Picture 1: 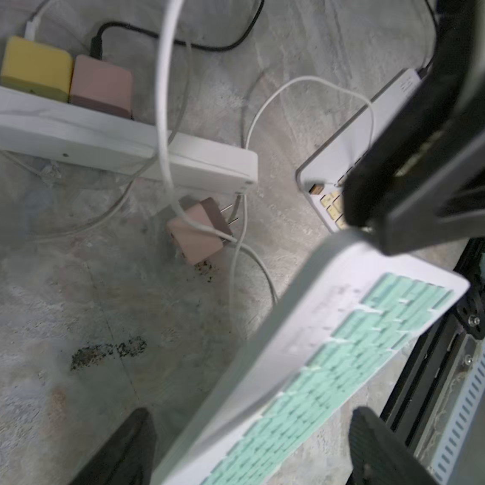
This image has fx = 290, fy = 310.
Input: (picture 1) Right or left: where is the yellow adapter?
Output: Left
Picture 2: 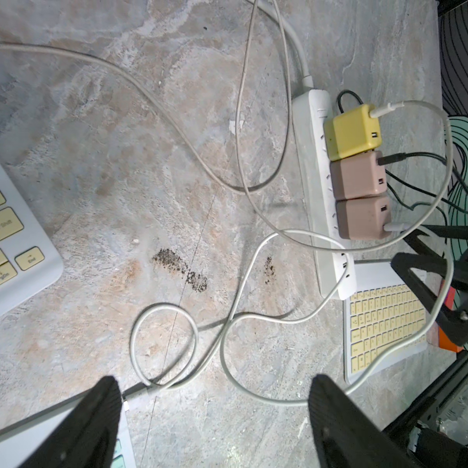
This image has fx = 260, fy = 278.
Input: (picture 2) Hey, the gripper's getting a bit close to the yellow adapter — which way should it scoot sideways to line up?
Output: Right
